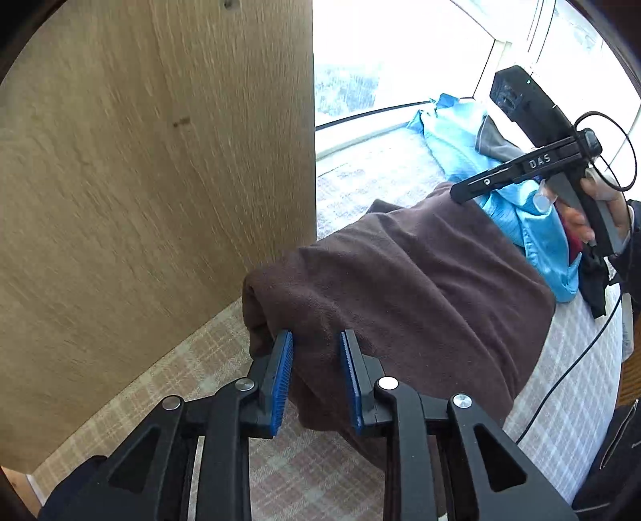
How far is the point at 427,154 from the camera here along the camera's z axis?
32.9 cm

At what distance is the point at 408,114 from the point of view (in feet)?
1.195

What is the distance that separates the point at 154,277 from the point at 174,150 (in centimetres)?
7.4

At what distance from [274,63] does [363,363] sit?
0.449ft

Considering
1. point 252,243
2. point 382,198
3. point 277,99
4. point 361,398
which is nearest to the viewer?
point 361,398

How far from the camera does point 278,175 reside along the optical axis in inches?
5.45

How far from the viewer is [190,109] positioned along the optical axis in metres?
0.078

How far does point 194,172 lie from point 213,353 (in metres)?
0.133

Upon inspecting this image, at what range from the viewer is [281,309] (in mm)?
130

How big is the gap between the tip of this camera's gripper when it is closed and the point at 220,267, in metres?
0.079

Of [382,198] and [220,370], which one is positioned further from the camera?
[382,198]

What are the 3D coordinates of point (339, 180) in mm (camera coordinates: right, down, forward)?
(23, -104, 273)

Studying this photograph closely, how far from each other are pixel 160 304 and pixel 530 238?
1.303ft

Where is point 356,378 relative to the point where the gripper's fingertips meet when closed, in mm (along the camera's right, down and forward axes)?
(13, 3, -51)

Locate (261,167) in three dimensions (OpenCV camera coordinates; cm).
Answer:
(-3.2, -5.7, 12.6)

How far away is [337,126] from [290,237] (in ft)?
0.744

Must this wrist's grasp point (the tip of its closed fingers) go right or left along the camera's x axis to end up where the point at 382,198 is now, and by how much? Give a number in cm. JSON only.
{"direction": "right", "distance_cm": 7.3}

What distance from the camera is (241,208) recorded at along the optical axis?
5.38 inches

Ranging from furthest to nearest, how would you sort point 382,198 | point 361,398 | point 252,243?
point 382,198
point 252,243
point 361,398

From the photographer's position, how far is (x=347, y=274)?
0.147 meters

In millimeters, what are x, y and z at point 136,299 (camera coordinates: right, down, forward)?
(-110, 18, 118)

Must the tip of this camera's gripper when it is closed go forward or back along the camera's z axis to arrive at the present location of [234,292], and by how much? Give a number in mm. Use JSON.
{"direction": "forward", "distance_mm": 51}

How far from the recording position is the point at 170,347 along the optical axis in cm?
16.4

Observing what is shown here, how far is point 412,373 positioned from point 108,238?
176 mm

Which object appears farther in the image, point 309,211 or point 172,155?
point 309,211

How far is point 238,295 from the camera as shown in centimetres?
18.9

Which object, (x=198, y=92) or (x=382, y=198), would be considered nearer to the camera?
(x=198, y=92)
